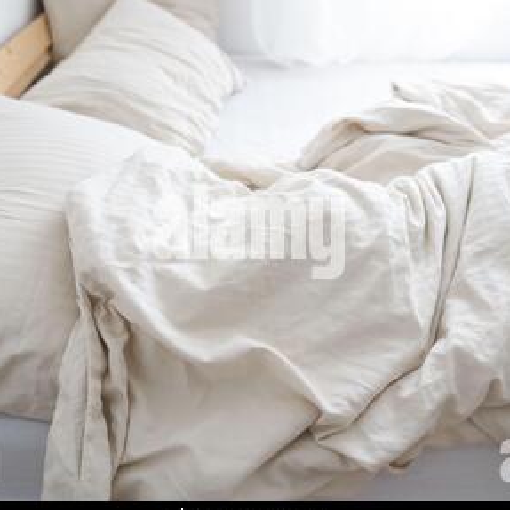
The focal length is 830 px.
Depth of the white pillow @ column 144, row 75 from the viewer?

Approx. 7.2 feet.

